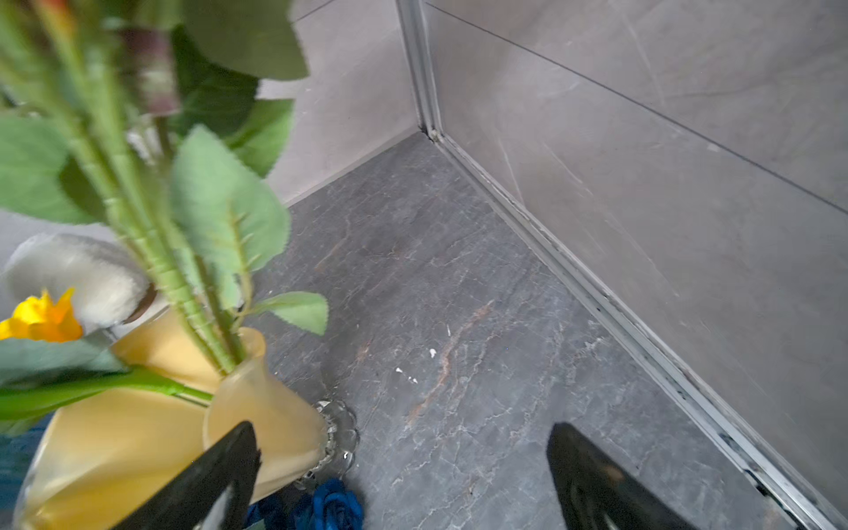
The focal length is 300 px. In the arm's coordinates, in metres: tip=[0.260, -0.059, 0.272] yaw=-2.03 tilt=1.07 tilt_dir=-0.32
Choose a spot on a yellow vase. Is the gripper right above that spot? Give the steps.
Yellow vase: pixel (119, 442)
Spot straight below the gripper: (470, 464)
Offset right in the picture ~ -0.204 m
Offset up in the picture ~ 0.005 m
Picture right, in the arm's axes = (cos(yaw), sin(yaw)) = (cos(-2.03), sin(-2.03)) = (-0.443, -0.896)
Picture up, in the arm's axes = (-sin(yaw), cos(yaw)) = (0.896, -0.443)
Move = offset right * picture right + offset up * picture up = -0.204 * (-0.443, -0.896) + 0.005 * (0.896, -0.443) = (0.095, 0.181) m
Target = tip + move = (0.260, -0.059) + (0.095, 0.181) = (0.355, 0.122) m
Length of the move = sqrt(0.095**2 + 0.181**2) = 0.204 m
Lined up (within 0.02 m)? 0.204 >= 0.02, so no
